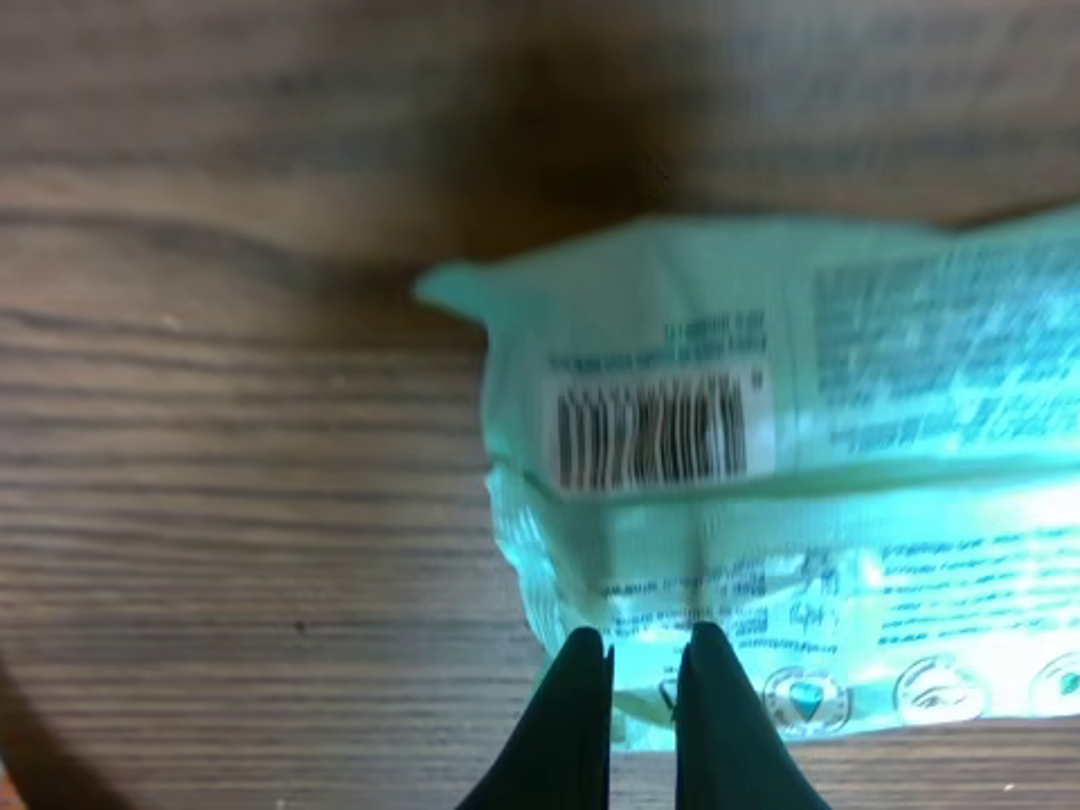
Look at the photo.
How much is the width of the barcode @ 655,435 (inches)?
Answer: ~0.5in.
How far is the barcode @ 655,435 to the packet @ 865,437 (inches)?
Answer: ~1.0in.
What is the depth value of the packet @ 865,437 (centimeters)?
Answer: ~8.9cm.
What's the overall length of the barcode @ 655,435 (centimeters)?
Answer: ~2.4cm.
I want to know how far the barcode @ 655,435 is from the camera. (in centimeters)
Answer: ~8.9cm.
